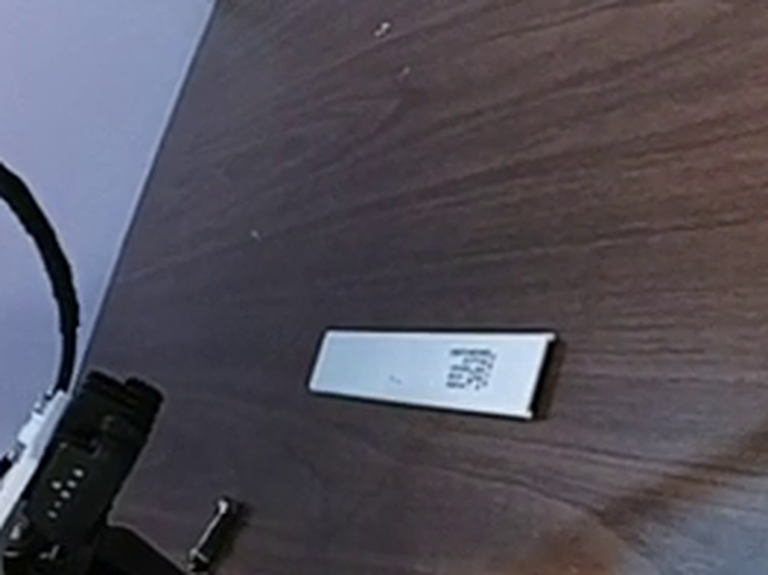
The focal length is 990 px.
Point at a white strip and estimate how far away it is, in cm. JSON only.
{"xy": [486, 372], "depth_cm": 34.3}
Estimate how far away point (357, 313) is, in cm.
44.1
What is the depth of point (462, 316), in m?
0.375
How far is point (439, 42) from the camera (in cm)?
48.3
